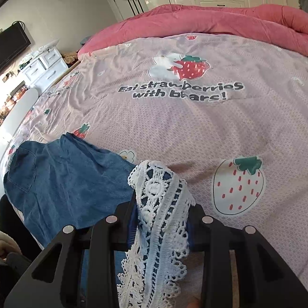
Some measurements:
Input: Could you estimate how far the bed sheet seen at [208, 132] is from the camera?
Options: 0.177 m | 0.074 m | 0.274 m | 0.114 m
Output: 0.177 m
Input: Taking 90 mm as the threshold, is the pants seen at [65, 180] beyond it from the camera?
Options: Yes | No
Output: Yes
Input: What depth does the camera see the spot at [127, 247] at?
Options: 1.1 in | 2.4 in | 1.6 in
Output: 2.4 in
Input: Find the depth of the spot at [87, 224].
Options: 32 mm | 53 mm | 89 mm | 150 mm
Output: 150 mm
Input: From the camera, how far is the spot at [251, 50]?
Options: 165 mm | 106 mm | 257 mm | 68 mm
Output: 257 mm
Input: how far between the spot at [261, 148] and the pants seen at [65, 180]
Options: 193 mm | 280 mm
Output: 280 mm
